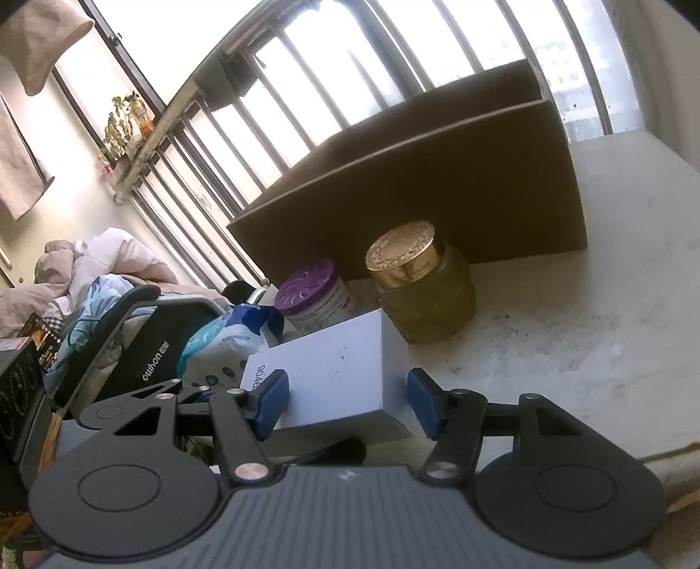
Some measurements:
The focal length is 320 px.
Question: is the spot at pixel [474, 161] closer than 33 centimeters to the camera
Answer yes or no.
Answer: Yes.

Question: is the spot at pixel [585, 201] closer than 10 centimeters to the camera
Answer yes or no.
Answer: No.

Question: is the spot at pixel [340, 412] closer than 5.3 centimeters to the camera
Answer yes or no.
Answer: No.

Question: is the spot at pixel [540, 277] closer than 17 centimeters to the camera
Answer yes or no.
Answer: No.

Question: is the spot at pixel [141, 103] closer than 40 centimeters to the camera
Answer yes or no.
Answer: No.

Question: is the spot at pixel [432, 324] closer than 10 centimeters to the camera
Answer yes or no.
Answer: No.

